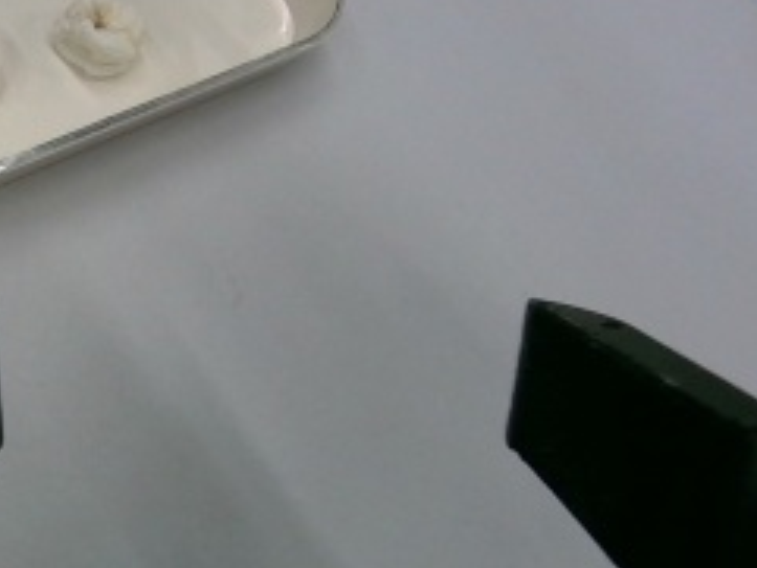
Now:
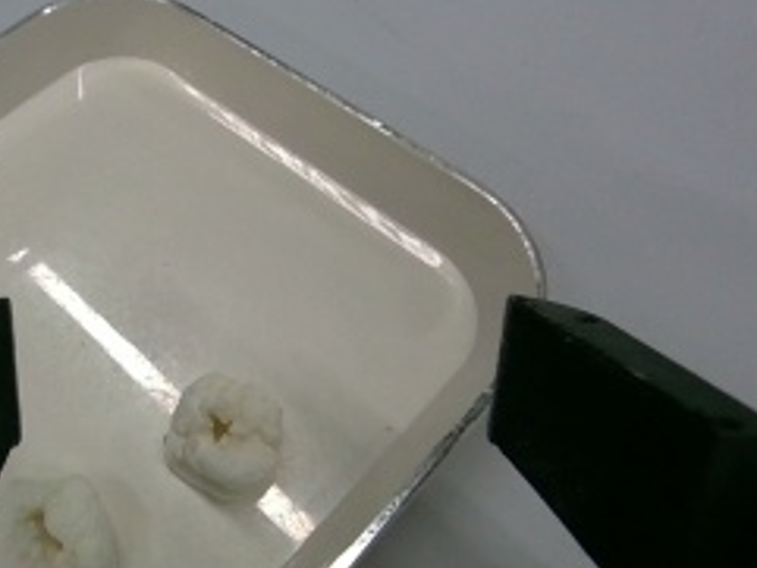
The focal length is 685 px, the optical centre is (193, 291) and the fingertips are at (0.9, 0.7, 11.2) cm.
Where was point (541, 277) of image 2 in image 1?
[336, 4]
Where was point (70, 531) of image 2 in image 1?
out of view
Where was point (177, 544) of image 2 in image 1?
[46, 89]
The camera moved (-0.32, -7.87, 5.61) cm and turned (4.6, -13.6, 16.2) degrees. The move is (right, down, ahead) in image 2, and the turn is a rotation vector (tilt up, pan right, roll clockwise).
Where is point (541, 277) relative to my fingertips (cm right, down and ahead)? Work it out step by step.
In image 1: (336, 4)
Lens distortion: small
Without the rotation = (336, 4) rotated by (-4.6, 13.6, -16.2) degrees = (423, -2)
Shift in y = -2 - 277 = -279 px
Pixels from centre = -2 - 291 = -293 px
Depth = (focal length · move down - pixels from centre · move ahead) / shift = (685 · (-7.87) - (-293) · 5.61) / (-279) = (-5390.95 - (-1643.73)) / (-279) = -3747.22 / (-279) = 13.4 cm
Right of the camera = (x - centre x) · depth / focal length = (541 - 193) · 13.4 / 685 = 6.8 cm
Down from the camera = (y - centre y) · depth / focal length = (277 - 291) · 13.4 / 685 = -0.3 cm
From the fingertips = (right, down, depth) - fingertips = (6.8, -0.3, 13.4) - (0.9, 0.7, 11.2) = (5.9, -1.0, 2.2) cm
Would closing now pinch that exact spot? no
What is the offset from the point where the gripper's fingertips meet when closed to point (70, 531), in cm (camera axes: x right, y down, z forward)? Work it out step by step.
In image 1: out of view, so can't triangulate
Estimated depth ≈ 12.2 cm
Right of the camera = (x - centre x) · depth / focal length = (70 - 193) · 12.2 / 685 = -2.2 cm
Down from the camera = (y - centre y) · depth / focal length = (531 - 291) · 12.2 / 685 = 4.3 cm
From the fingertips = (right, down, depth) - fingertips = (-2.2, 4.3, 12.2) - (0.9, 0.7, 11.2) = (-3.1, 3.6, 1.0) cm
Would closing now pinch that exact spot? no
